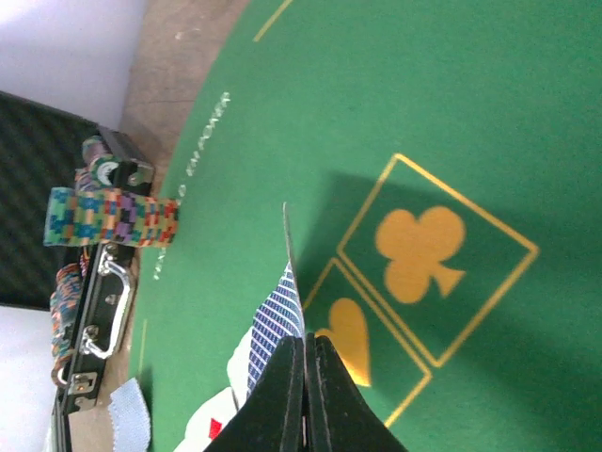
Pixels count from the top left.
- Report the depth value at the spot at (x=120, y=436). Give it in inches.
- 12.1 in
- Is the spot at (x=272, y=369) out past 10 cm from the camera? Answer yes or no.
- no
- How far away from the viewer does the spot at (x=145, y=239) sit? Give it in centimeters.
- 27.5 cm
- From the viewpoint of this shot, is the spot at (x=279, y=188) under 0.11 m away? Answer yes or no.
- no
